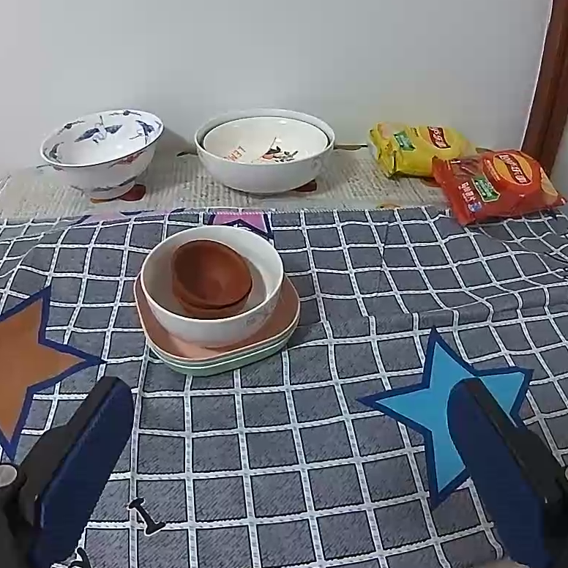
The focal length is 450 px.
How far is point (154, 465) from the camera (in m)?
0.31
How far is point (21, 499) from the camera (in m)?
0.07
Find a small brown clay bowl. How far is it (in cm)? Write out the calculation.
Position in the image: (210, 273)
Opposite edges: (171, 278), (252, 278)
Size in pixels = 252 - 171 = 81 px
Actual size ≈ 7.2 cm
Depth = focal length × actual size / size in pixels = 450 × 7.2 / 81 = 40.0 cm
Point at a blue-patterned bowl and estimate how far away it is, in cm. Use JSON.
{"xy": [116, 144], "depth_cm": 65.3}
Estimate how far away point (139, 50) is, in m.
0.61
